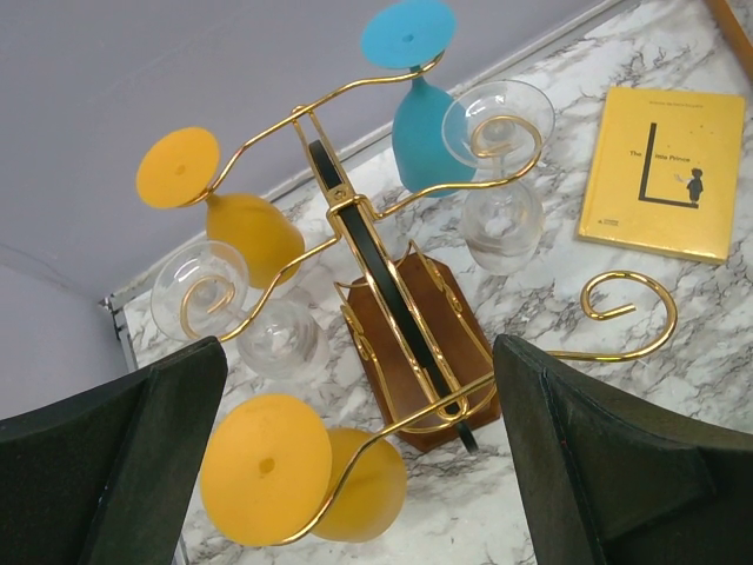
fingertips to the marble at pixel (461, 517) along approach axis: 4 centimetres
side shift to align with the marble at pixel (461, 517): right by 9 centimetres
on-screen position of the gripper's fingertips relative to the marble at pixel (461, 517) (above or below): above
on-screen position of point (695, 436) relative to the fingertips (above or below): below
